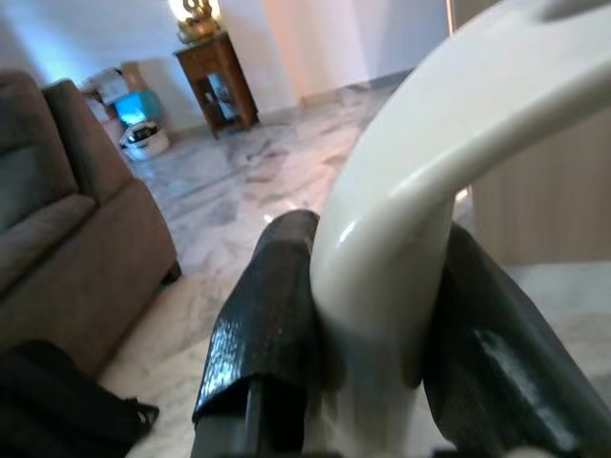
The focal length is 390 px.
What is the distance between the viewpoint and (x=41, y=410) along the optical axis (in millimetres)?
872

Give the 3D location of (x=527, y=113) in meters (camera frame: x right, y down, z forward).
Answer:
(0.032, -0.016, 0.055)

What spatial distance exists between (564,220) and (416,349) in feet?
3.47

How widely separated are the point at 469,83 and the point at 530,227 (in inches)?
41.38

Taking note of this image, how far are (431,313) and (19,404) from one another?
1.09 m

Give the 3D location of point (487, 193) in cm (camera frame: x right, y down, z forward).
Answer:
(44.2, -7.1, 94.2)

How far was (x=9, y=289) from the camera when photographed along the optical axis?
910mm

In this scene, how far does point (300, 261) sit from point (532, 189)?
999mm

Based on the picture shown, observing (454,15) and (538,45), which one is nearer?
(538,45)

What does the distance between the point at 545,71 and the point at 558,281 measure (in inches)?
43.80

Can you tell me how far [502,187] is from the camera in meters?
0.92

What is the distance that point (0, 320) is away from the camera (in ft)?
2.92

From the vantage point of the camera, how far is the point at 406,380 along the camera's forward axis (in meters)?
0.07

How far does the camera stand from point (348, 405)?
0.237 ft

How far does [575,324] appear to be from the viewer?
0.88 m

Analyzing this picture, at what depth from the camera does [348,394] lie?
70 mm

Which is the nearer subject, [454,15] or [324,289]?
[324,289]

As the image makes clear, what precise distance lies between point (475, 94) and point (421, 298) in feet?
0.11

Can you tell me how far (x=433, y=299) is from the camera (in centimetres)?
6.1

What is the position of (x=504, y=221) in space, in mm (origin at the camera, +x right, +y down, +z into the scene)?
(503, -1, 977)
